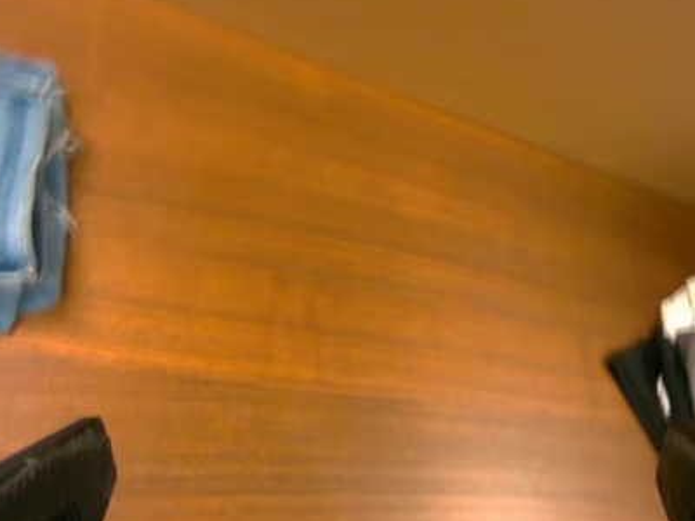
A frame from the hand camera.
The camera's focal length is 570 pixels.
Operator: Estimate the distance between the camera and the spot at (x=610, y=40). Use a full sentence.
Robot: The spot at (x=610, y=40) has a depth from the camera of 60.3 centimetres.
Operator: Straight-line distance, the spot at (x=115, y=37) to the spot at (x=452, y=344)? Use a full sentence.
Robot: The distance separating the spot at (x=115, y=37) and the spot at (x=452, y=344) is roughly 43.0 centimetres.
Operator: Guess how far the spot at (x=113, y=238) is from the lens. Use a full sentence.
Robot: The camera depth at the spot at (x=113, y=238) is 44.7 centimetres.
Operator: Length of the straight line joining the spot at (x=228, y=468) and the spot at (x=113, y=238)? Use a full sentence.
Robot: The distance from the spot at (x=228, y=468) to the spot at (x=113, y=238) is 19.3 centimetres.
